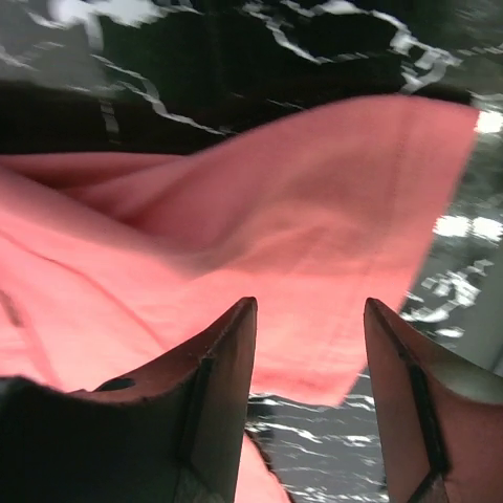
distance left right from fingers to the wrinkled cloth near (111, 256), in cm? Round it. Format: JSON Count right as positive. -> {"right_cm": -8}
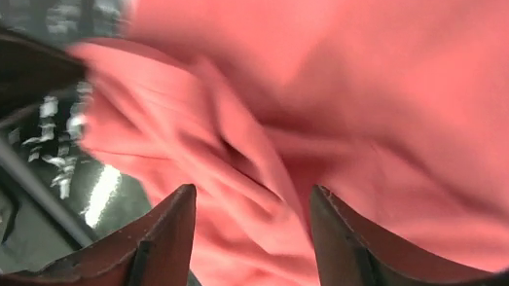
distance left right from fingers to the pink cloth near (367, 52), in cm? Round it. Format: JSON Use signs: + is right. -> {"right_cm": 6}
